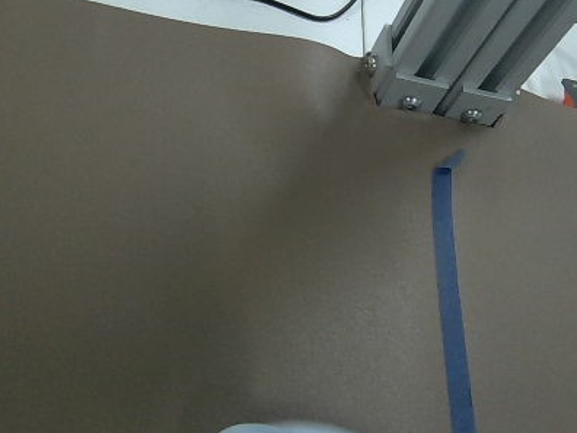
Input: Looking at this photo, what's the depth of the spot at (246, 397)?
Output: 0.241 m.
Input: The spot at (98, 114) — depth?
Output: 0.281 m.
Input: Estimate the distance from the camera to the spot at (57, 76).
Output: 0.285 m.
